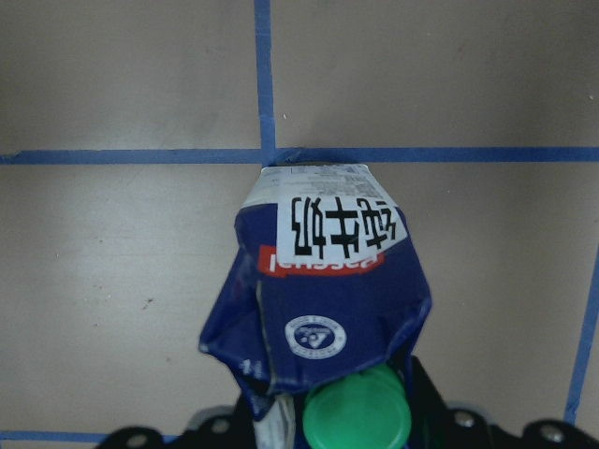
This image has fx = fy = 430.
The point at (426,205) lies at roughly 12 in from the camera.
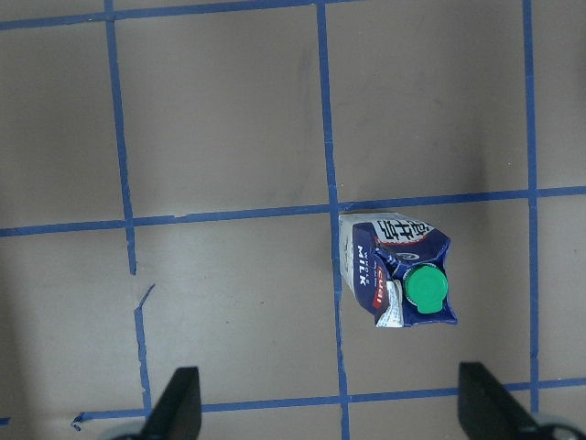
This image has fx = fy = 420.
The point at (76,293) lies at roughly 20 in from the camera.
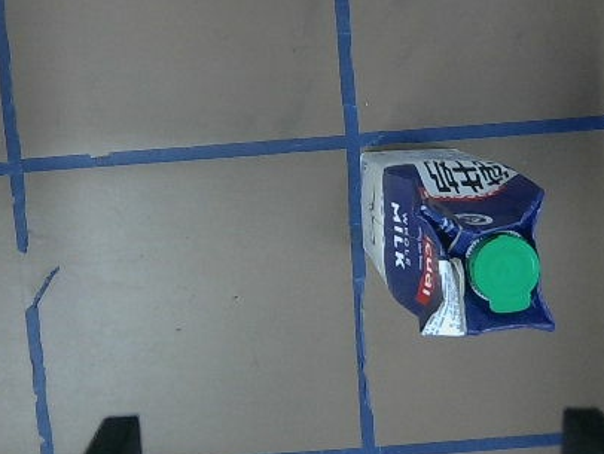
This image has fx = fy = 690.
The point at (209,139) lies at roughly 20 in from the camera.
